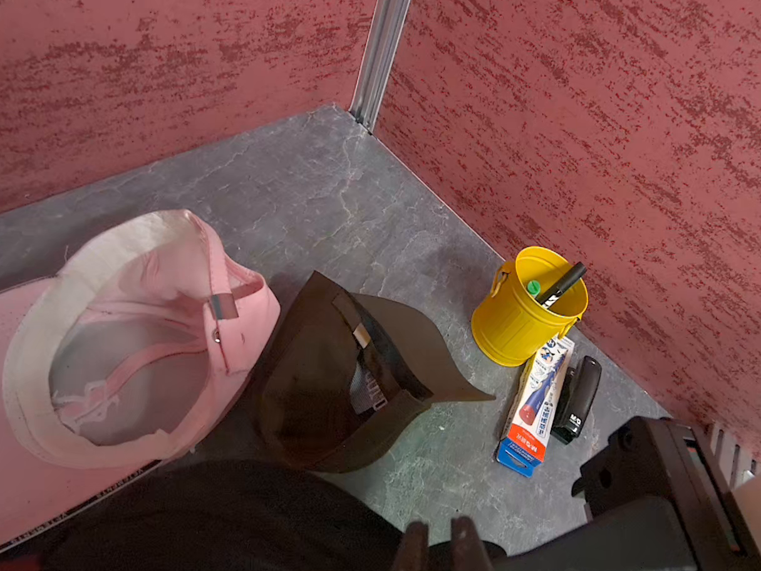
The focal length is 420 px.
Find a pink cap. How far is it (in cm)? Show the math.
Pixel: (54, 388)
Endpoints: (5, 291), (109, 492)
Span in pixels = sqrt((109 - 5)^2 + (492 - 291)^2) = 226 px
Physical span ≈ 16.6 cm
Depth = focal length * physical span / span in pixels = 420 * 16.6 / 226 = 30.8 cm
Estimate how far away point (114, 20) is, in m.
0.362
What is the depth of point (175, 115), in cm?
46.8
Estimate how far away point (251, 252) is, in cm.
47.7
